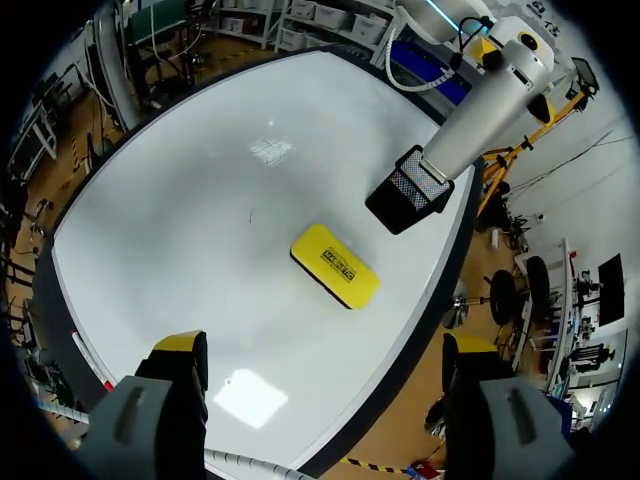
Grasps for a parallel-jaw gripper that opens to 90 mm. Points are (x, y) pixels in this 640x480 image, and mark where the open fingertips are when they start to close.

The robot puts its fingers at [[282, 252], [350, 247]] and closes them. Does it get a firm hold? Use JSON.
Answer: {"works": true}

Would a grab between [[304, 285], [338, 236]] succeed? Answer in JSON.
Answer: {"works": true}

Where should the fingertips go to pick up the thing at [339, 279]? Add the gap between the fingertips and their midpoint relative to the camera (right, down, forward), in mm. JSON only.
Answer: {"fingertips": [[315, 297], [354, 249]], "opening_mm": 82, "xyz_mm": [13, 34, 261]}

